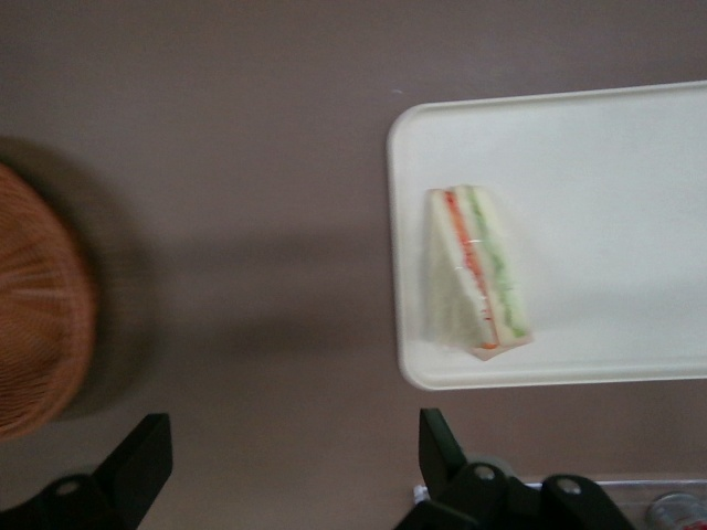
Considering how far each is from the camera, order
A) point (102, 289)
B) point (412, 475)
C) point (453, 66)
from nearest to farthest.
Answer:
point (453, 66) → point (102, 289) → point (412, 475)

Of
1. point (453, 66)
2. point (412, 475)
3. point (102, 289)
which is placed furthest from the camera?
point (412, 475)

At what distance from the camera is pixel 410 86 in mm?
363

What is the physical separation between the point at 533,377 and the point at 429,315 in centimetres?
12.1

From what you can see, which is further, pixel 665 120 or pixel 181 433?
pixel 181 433

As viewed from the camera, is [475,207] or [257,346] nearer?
[475,207]

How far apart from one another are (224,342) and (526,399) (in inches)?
12.05

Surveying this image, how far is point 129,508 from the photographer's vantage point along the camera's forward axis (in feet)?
0.376

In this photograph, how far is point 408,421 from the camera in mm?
438

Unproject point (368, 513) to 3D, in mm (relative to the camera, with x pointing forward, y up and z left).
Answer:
(467, -267, -13)

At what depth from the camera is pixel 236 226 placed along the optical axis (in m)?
0.399

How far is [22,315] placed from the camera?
0.414 meters

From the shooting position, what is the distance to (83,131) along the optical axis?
38.5 centimetres

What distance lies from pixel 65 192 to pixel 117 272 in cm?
8.6

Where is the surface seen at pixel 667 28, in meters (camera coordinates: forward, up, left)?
(0.344, 0.195, -0.250)

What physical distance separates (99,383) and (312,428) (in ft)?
0.744

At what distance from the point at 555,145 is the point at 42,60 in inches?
17.75

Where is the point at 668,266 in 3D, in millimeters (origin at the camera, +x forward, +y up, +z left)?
(386, 4, -283)

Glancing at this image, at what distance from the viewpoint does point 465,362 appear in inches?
16.44

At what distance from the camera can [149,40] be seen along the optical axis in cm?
36.5

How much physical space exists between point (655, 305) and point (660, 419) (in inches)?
4.77

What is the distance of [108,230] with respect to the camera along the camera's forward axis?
0.405m

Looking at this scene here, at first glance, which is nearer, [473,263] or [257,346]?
[473,263]
